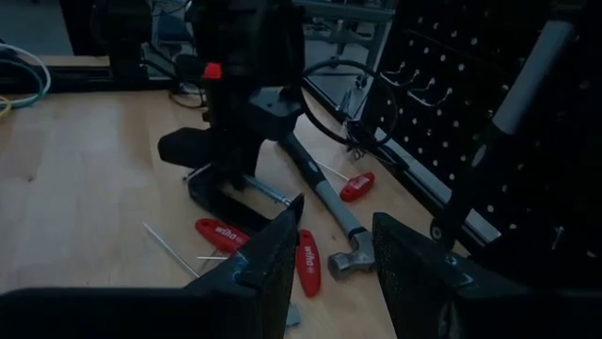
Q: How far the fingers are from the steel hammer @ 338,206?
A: About 286 mm.
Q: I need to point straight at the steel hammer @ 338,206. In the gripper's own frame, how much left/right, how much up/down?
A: Right by 33 mm; down by 125 mm.
